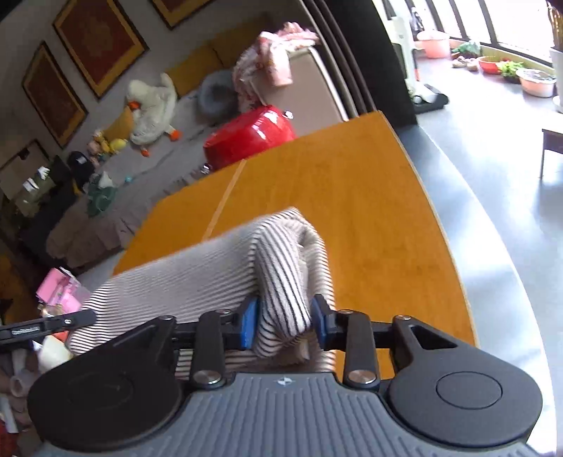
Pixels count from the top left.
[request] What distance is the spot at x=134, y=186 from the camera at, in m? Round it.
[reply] Relative to the camera, the spot at x=134, y=186 sits at a depth of 1.52 m.
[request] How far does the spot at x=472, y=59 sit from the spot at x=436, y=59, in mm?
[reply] Going straight from the spot at x=436, y=59 to the spot at x=472, y=59 covers 755 mm.
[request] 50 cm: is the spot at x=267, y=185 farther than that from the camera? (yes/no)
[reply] No.
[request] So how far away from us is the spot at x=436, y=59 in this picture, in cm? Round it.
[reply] The spot at x=436, y=59 appears at a camera distance of 225 cm.
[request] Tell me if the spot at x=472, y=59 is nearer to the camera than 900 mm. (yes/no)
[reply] No.
